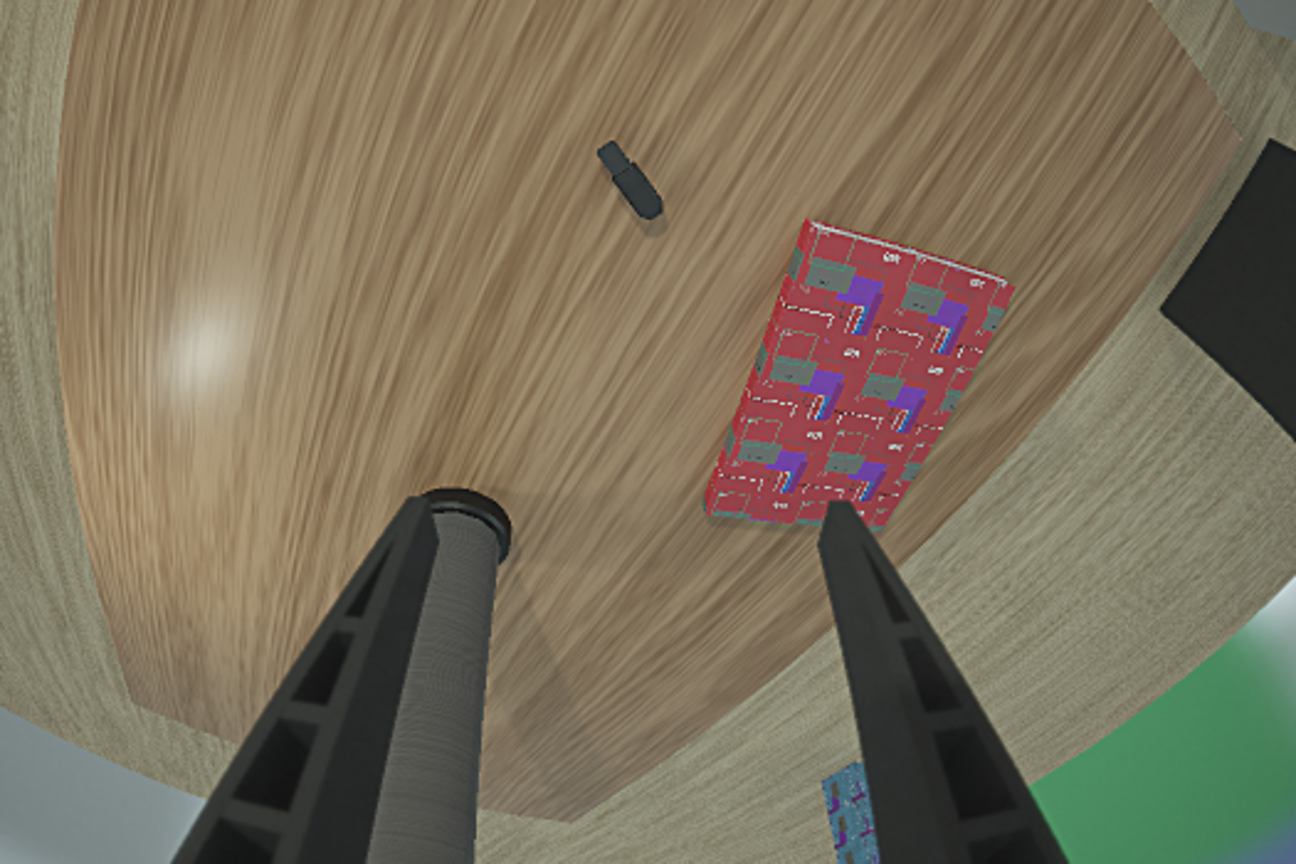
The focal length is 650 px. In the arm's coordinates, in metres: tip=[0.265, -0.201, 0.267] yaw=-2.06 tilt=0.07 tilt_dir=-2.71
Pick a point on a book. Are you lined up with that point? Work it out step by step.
Book: pixel (852, 378)
Going straight down, the gripper lands at: (600, 133)
Error right in the picture ≈ 0.173 m
Error up in the picture ≈ -0.163 m
Picture right, in the arm's axes = (cos(yaw), sin(yaw)) = (cos(-2.06), sin(-2.06)) = (-0.470, -0.883)
Picture up, in the arm's axes = (-sin(yaw), cos(yaw)) = (0.883, -0.470)
Move = error right * picture right + error up * picture up = 0.173 * (-0.470, -0.883) + (-0.163) * (0.883, -0.470) = (-0.225, -0.076) m
Goal = tip + move = (0.265, -0.201) + (-0.225, -0.076) = (0.040, -0.277) m
Length of the move = sqrt((-0.225)^2 + (-0.076)^2) = 0.237 m
Lined up (within 0.02 m)? 0.237 >= 0.02, so no
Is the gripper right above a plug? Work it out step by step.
Plug: pixel (630, 181)
Going straight down, the gripper lands at: (600, 133)
Error right in the picture ≈ 0.016 m
Error up in the picture ≈ -0.026 m
Picture right, in the arm's axes = (cos(yaw), sin(yaw)) = (cos(-2.06), sin(-2.06)) = (-0.470, -0.883)
Picture up, in the arm's axes = (-sin(yaw), cos(yaw)) = (0.883, -0.470)
Move = error right * picture right + error up * picture up = 0.016 * (-0.470, -0.883) + (-0.026) * (0.883, -0.470) = (-0.030, -0.002) m
Goal = tip + move = (0.265, -0.201) + (-0.030, -0.002) = (0.235, -0.203) m
Length of the move = sqrt((-0.030)^2 + (-0.002)^2) = 0.030 m
Lined up (within 0.02 m)? 0.030 >= 0.02, so no
